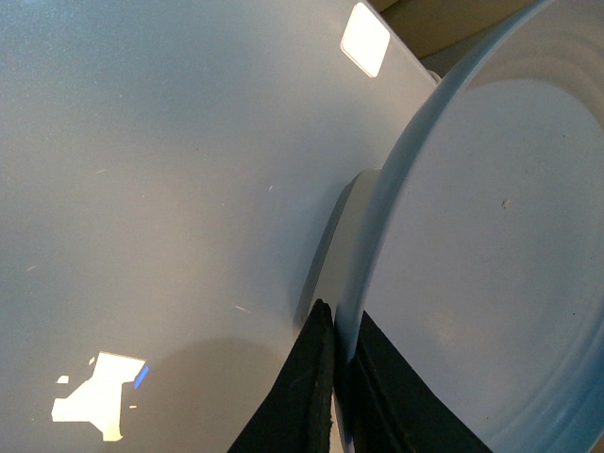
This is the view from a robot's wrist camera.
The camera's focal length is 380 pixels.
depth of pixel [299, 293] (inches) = 18.1
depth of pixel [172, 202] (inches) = 14.5
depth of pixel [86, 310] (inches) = 12.8
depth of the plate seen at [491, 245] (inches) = 5.6
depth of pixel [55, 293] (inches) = 12.3
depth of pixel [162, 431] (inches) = 14.4
